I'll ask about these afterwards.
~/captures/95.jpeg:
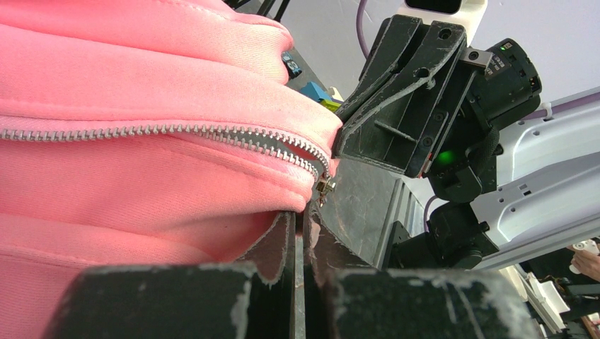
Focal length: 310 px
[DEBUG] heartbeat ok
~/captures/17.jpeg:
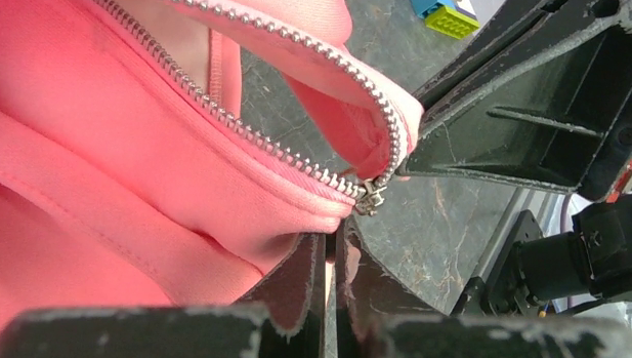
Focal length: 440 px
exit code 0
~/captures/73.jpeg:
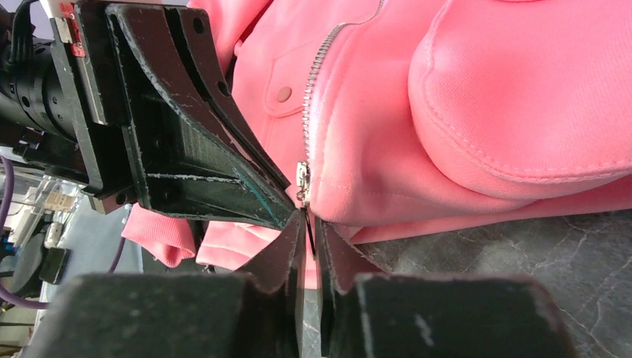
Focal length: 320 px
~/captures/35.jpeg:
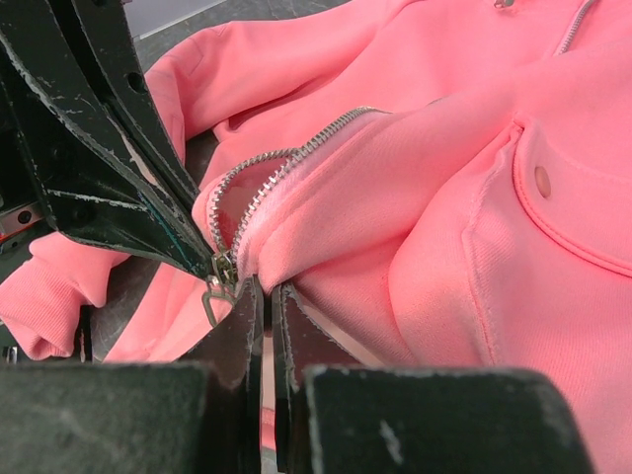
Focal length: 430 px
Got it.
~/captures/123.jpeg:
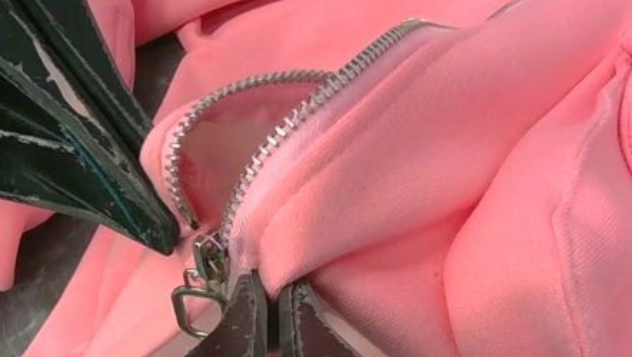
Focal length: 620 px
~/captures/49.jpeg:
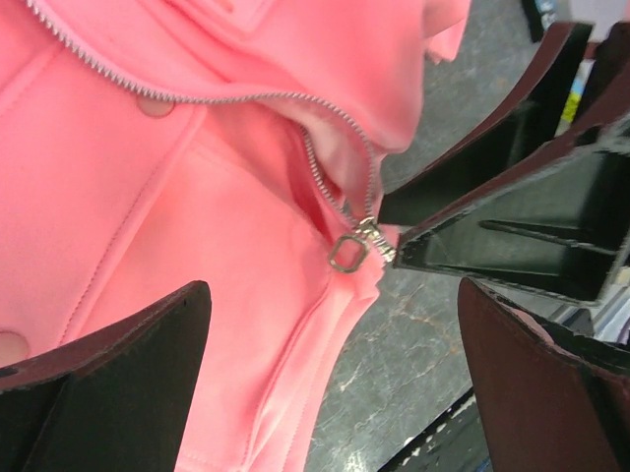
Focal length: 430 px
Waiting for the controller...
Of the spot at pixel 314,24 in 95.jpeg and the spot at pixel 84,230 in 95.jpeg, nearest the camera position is the spot at pixel 84,230 in 95.jpeg.
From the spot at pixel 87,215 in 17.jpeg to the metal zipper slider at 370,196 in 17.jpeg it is 3.8 inches.
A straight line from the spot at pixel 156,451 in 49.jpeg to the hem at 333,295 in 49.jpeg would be 6.1 inches long.
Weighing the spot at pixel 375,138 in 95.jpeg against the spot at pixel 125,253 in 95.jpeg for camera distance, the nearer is the spot at pixel 125,253 in 95.jpeg.
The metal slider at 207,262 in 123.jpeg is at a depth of 6.1 inches.
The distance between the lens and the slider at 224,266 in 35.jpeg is 5.9 inches.
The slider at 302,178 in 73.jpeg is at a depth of 5.3 inches.
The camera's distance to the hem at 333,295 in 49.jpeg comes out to 9.9 inches.
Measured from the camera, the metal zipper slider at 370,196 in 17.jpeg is 5.1 inches away.
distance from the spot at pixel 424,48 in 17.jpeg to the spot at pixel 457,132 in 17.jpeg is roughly 15.8 inches
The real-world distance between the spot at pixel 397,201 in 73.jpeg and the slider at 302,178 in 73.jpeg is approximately 1.6 inches.
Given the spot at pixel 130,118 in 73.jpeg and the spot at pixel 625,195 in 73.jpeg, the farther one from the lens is the spot at pixel 130,118 in 73.jpeg.
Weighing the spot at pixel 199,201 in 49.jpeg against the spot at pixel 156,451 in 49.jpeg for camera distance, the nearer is the spot at pixel 156,451 in 49.jpeg.
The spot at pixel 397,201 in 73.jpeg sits 5.4 inches from the camera.
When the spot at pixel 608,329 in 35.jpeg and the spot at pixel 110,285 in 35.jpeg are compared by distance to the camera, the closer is the spot at pixel 608,329 in 35.jpeg.
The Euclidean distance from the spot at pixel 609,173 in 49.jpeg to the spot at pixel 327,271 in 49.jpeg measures 6.0 inches.
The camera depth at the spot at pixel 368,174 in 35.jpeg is 5.9 inches.
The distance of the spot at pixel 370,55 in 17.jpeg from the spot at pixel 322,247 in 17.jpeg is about 13.1 inches.
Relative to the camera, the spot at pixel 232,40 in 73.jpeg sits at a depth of 15.0 inches.
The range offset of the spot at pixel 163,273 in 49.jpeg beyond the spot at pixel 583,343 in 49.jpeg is 4.9 inches.
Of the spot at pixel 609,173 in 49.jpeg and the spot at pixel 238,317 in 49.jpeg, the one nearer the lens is the spot at pixel 609,173 in 49.jpeg.
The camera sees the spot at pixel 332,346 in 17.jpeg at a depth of 3.4 inches.
